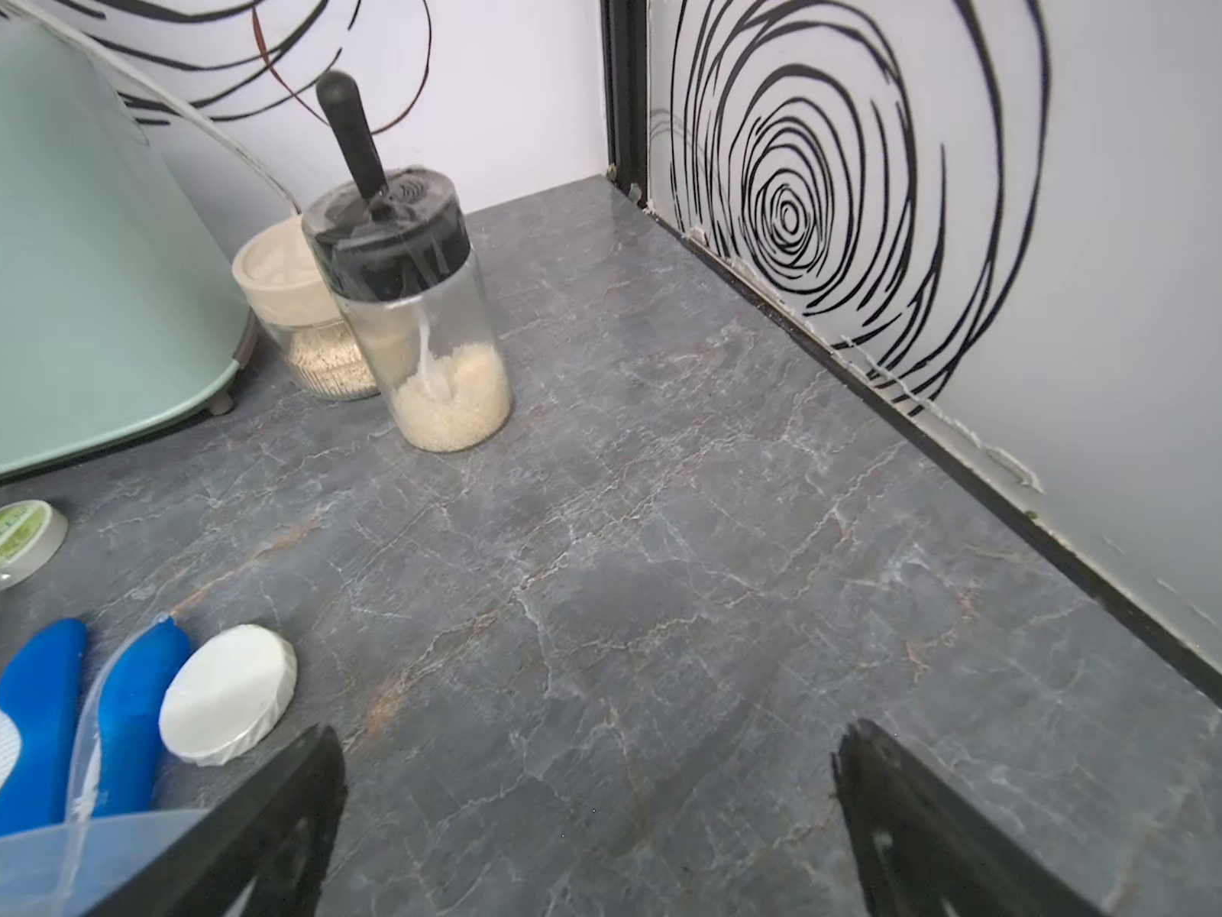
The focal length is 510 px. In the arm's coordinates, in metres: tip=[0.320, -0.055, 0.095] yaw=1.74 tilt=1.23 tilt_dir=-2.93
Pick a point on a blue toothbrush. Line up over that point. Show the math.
Blue toothbrush: at (19, 794)
Where the gripper would land: (626, 843)
Error right in the image ≈ -0.214 m
Error up in the image ≈ 0.014 m
Image right, in the arm's axes = (cos(yaw), sin(yaw)) = (cos(1.74), sin(1.74)) = (-0.168, 0.986)
Image up, in the arm's axes = (-sin(yaw), cos(yaw)) = (-0.986, -0.168)
Move = error right · image right + error up · image up = -0.214 · (-0.168, 0.986) + 0.014 · (-0.986, -0.168) = (0.022, -0.213) m
New position = tip + move = (0.320, -0.055) + (0.022, -0.213) = (0.342, -0.268) m
Length of the move = √(0.022² + (-0.213)²) = 0.214 m
Already lined up (within 0.02 m)? 0.214 ≥ 0.02, so no
